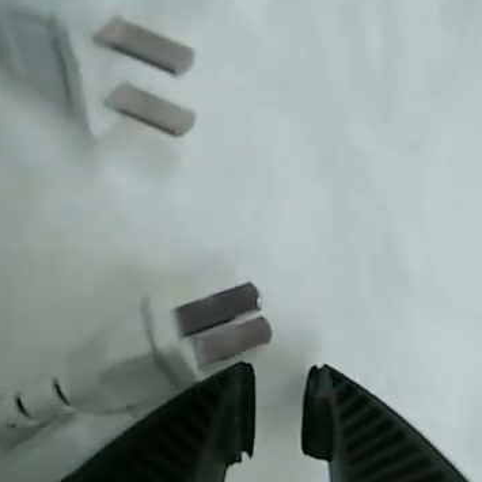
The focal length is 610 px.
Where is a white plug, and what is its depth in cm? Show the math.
Pixel: (144, 359)
Endpoints: (19, 427), (257, 291)
Span in the image = √((257 - 19)² + (427 - 291)²) = 274 px
Actual span ≈ 5.8 cm
Distance from the camera = focal length × actual span / span in the image = 610 × 5.8 / 274 = 12.9 cm
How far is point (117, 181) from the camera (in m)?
0.132
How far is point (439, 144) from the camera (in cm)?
13.4
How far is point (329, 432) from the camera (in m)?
0.118
